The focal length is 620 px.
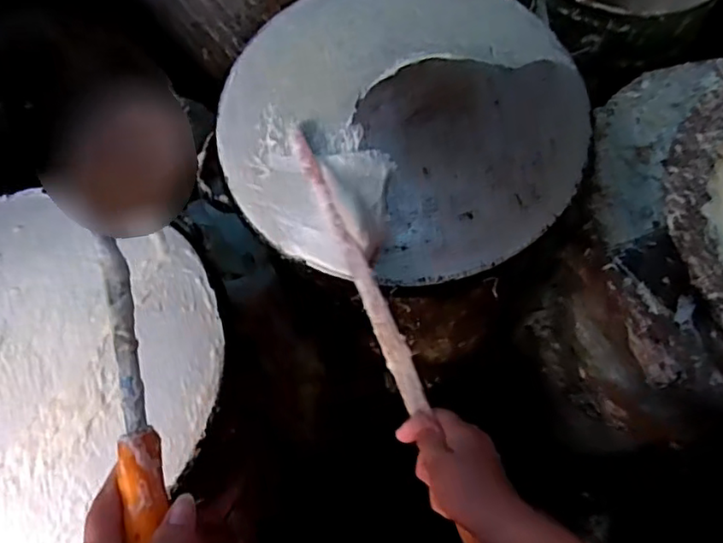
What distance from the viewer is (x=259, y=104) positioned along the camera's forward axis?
0.656 metres

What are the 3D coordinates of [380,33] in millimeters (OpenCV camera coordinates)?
(22, -254, 681)

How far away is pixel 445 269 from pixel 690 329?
0.918ft

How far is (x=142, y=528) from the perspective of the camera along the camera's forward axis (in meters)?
0.344

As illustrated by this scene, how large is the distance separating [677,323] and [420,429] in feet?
1.082

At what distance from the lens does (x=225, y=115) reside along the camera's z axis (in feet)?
2.161

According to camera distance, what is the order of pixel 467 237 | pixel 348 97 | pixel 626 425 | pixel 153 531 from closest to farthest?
1. pixel 153 531
2. pixel 467 237
3. pixel 348 97
4. pixel 626 425

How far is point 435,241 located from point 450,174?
0.236 feet

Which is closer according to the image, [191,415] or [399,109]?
[191,415]

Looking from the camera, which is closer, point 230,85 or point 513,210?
point 513,210

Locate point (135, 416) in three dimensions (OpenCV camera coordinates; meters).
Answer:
(-0.137, 0.089, 0.375)

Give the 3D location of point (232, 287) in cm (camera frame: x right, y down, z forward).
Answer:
(-17.7, 2.3, 85.8)

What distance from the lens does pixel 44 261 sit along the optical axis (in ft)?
1.949

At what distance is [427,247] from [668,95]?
0.429 metres

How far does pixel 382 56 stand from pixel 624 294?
367mm

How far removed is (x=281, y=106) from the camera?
0.652 meters

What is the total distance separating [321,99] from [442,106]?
124mm

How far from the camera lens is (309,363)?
958 millimetres

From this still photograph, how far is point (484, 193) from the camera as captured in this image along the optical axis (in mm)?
601

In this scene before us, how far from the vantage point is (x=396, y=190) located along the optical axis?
0.603 m

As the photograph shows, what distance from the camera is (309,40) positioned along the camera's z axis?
0.689m

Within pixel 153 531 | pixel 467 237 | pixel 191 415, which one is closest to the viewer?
pixel 153 531

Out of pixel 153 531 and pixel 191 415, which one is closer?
pixel 153 531
